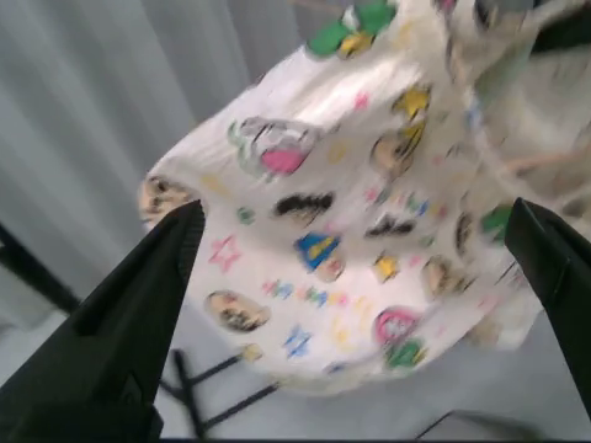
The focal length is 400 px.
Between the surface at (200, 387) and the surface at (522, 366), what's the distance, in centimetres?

91.7cm

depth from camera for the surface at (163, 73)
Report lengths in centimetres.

118.5cm

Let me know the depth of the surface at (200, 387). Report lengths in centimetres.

120.2cm

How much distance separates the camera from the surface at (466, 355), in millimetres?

1102mm

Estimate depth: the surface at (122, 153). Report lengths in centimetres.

128.1cm

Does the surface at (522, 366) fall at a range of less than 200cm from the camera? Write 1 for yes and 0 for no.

1

